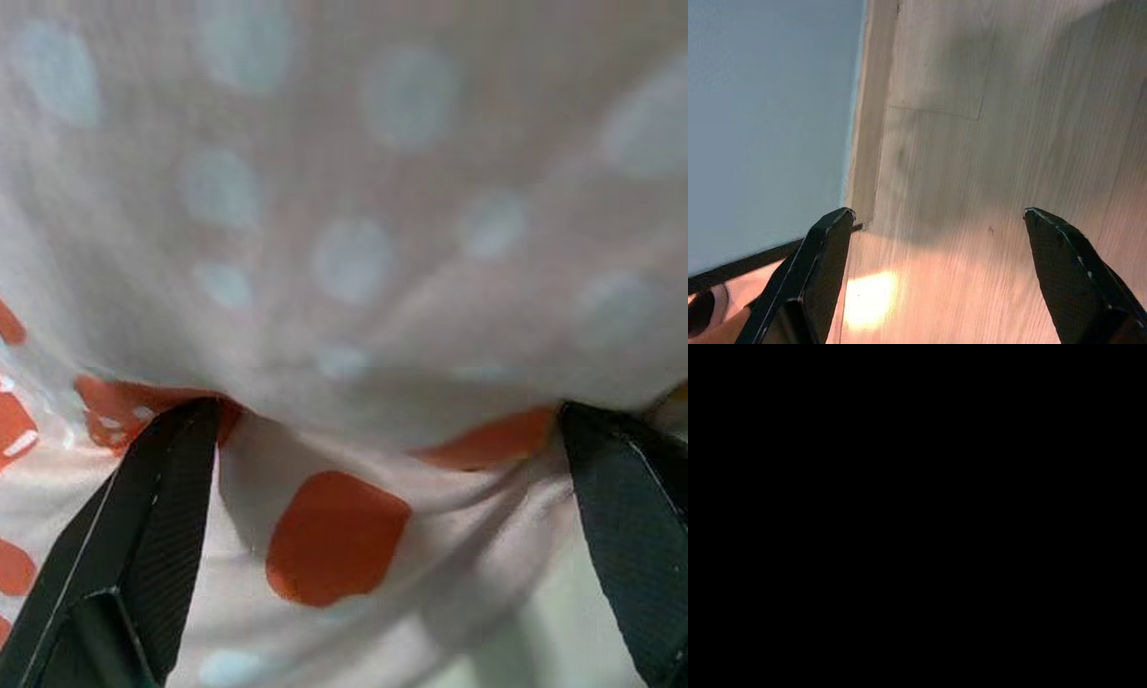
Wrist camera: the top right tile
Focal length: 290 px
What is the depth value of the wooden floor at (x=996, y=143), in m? 0.409
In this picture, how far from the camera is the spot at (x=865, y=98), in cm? 44.3
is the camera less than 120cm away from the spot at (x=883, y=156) Yes
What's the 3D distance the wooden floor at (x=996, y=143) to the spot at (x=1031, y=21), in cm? 16.4
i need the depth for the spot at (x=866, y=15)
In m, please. 0.418
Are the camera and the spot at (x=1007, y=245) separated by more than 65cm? No
